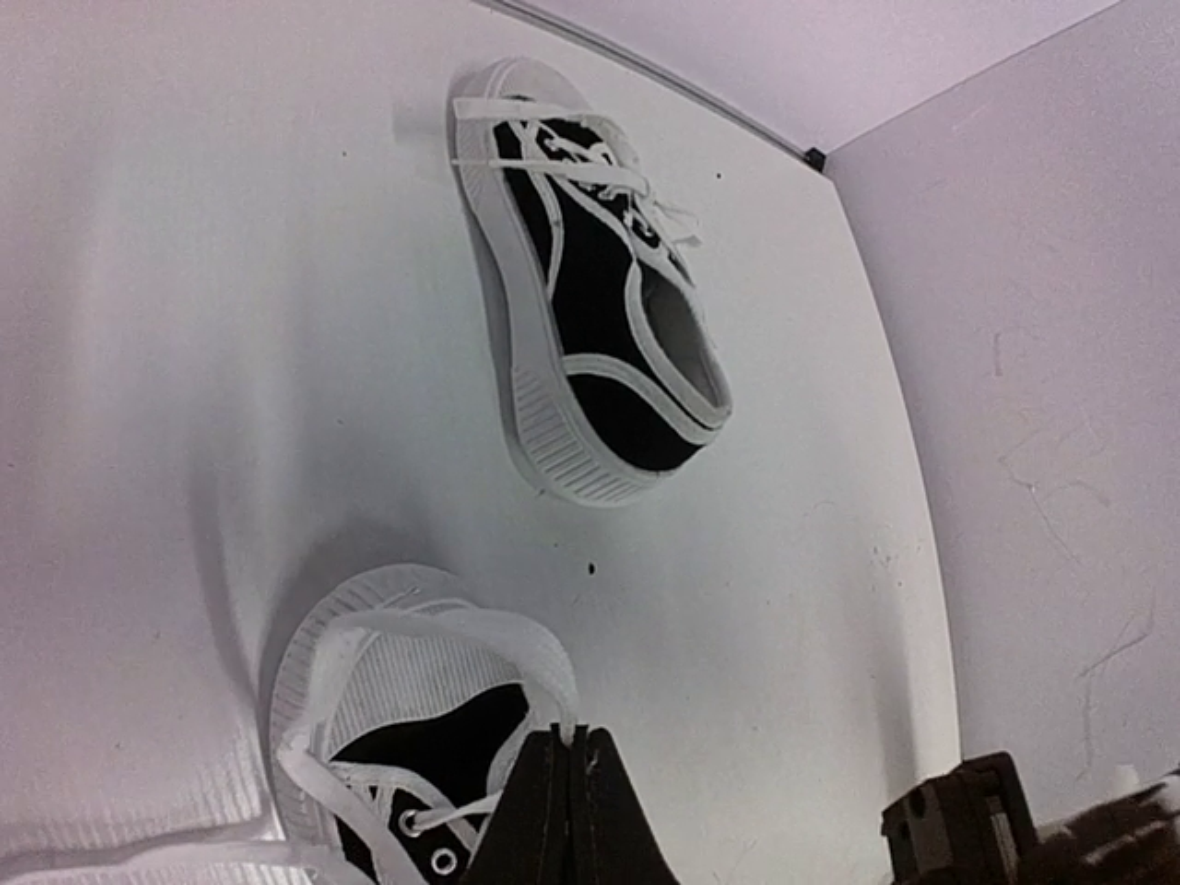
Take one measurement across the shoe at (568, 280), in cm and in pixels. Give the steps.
True span ~ 8.2 cm
Endpoints: (506, 294), (681, 257)
Span in pixels = sqrt((681 - 506)**2 + (294 - 257)**2) = 179 px
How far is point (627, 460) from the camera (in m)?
0.250
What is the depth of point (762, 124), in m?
0.621
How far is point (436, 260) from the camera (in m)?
0.280
